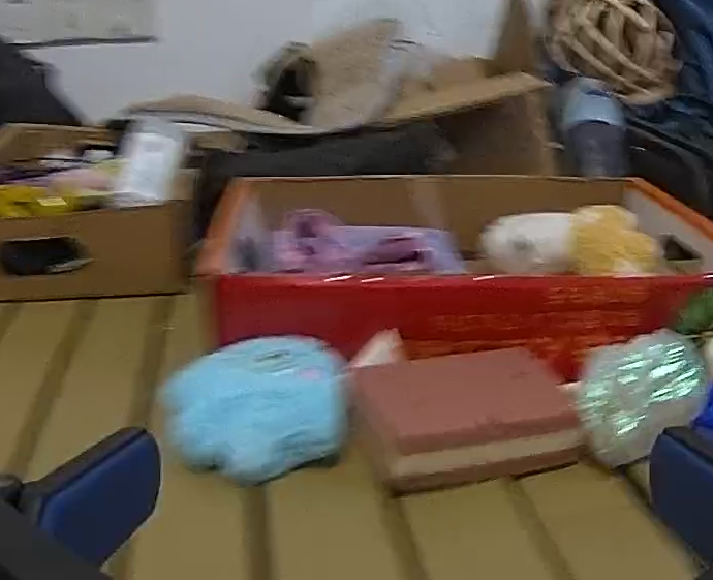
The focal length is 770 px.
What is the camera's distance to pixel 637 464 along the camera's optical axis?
1.164 ft

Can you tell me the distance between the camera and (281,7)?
41.75 inches

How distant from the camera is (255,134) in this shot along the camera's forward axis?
73.5 cm

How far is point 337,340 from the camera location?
411 mm

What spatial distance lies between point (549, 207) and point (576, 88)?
0.268 meters

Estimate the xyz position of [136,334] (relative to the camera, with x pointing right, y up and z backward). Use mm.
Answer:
(-146, -30, -498)

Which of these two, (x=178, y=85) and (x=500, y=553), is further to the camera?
(x=178, y=85)

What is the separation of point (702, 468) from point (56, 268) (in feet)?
1.662

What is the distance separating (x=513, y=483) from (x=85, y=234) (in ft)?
1.139

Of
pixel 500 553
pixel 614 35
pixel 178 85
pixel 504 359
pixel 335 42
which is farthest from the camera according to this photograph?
pixel 178 85

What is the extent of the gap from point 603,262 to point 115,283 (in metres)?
0.350

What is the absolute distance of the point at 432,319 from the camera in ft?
1.341

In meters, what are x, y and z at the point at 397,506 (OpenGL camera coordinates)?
(0.017, -0.095, -0.331)

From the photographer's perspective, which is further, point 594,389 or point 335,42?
point 335,42

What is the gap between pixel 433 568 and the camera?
293 mm

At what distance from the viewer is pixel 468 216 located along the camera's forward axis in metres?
0.619

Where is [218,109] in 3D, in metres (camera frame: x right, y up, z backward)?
(-0.135, 0.174, -0.730)

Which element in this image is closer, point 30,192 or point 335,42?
point 30,192

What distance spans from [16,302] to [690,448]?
1.719 ft

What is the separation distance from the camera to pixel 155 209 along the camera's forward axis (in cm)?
53.4

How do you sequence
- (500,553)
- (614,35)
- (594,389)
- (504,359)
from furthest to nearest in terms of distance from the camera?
(614,35), (504,359), (594,389), (500,553)

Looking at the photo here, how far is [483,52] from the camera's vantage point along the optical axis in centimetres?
110.3

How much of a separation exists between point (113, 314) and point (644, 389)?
35.8cm
